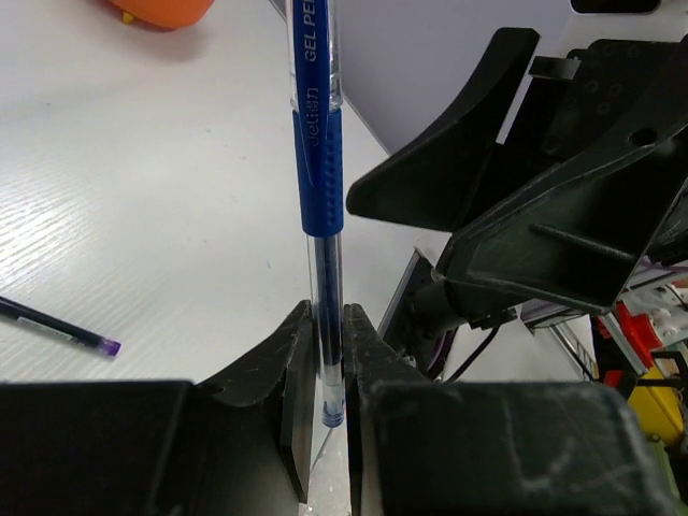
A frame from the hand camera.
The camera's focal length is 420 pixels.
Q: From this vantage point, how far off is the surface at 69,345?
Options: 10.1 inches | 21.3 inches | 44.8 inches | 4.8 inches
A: 10.1 inches
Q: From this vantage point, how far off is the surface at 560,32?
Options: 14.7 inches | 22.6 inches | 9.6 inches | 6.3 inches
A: 22.6 inches
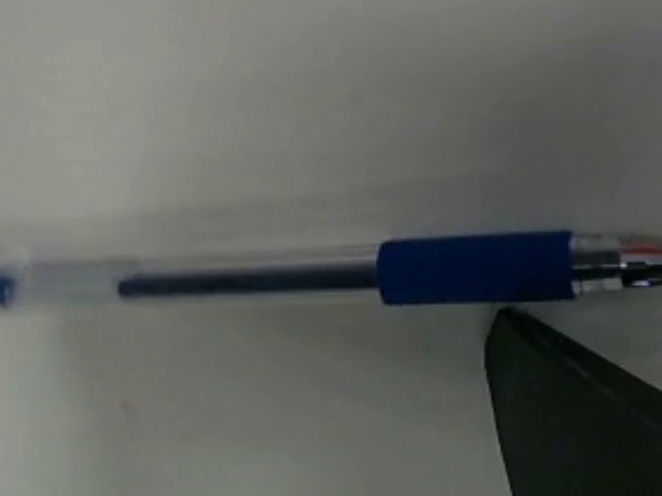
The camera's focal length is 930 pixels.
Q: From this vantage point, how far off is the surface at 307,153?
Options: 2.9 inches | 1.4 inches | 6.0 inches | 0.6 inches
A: 6.0 inches
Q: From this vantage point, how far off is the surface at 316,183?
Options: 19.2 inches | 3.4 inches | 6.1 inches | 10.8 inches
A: 6.1 inches
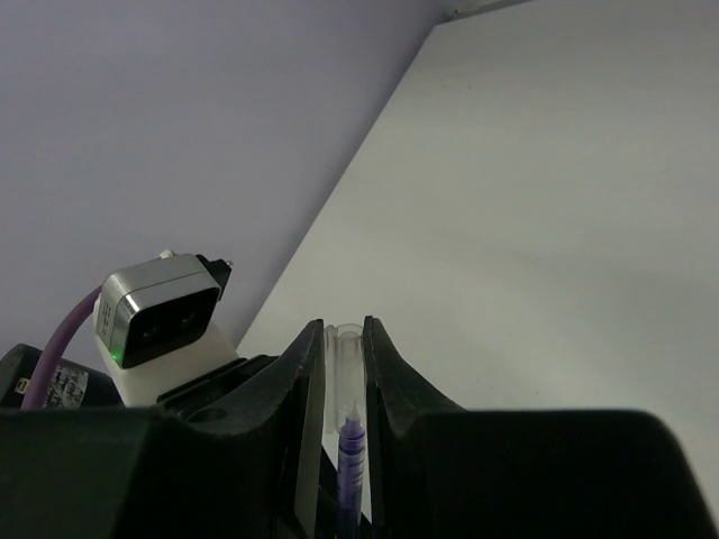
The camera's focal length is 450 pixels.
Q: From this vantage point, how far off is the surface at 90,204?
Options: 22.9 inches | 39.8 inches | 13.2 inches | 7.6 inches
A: 22.9 inches
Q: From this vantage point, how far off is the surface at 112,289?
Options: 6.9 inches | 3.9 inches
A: 6.9 inches
